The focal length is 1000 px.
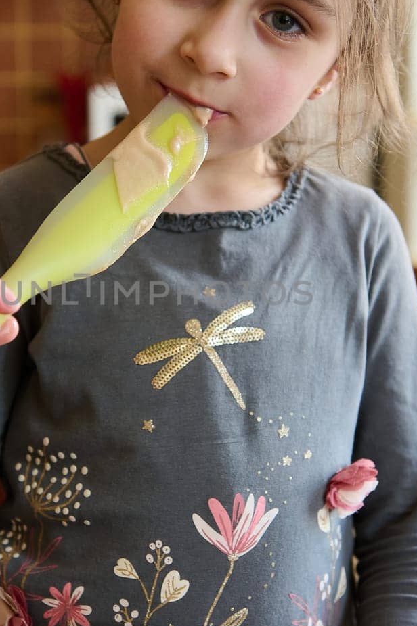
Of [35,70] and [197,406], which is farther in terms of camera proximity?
[35,70]

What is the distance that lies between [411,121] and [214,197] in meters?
0.32

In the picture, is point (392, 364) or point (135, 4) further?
point (392, 364)

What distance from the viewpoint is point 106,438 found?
2.39 feet

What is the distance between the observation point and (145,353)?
2.43 feet

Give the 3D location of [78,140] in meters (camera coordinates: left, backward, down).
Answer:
(0.28, -2.16, -0.37)

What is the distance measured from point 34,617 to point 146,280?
263 mm

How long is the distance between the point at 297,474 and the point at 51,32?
1.73m

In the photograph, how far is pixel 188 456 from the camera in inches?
28.6

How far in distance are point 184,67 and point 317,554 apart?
37 centimetres

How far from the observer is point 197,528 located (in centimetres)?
72

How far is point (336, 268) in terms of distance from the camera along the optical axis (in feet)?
2.64

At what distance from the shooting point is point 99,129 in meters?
1.92

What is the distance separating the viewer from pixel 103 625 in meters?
0.72

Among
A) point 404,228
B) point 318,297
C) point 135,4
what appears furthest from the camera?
point 404,228

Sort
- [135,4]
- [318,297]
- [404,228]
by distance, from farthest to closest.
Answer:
1. [404,228]
2. [318,297]
3. [135,4]

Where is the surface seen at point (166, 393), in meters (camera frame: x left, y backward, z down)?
(0.03, -0.73, 0.06)

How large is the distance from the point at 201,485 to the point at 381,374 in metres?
0.18

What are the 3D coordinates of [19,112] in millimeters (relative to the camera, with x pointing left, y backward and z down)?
(435, -2280, -464)

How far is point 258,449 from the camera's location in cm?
74

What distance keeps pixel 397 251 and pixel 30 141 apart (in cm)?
161

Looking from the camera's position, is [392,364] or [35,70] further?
[35,70]

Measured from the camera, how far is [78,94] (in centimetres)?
218
